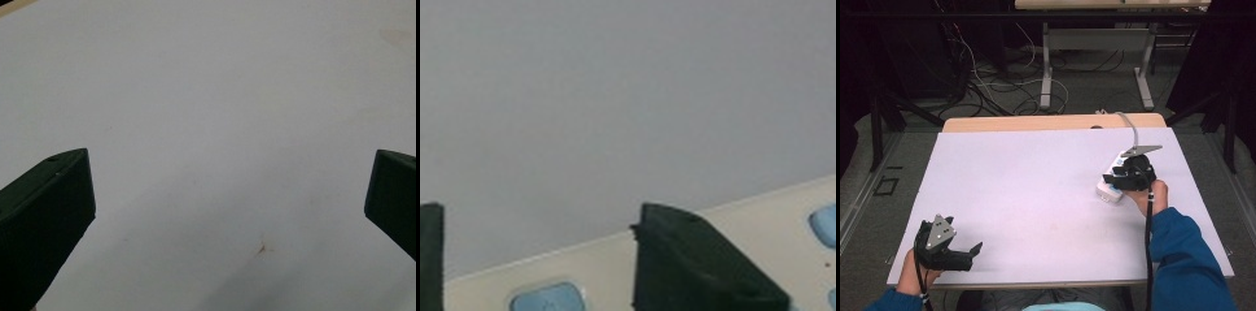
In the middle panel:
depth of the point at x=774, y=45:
25.6 cm
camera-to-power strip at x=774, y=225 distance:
16.4 cm
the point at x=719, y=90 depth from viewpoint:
23.6 cm
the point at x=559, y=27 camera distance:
24.7 cm
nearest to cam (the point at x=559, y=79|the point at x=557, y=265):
the point at x=557, y=265
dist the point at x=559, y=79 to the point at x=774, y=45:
8.9 cm
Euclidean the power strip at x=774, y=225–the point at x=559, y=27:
13.0 cm
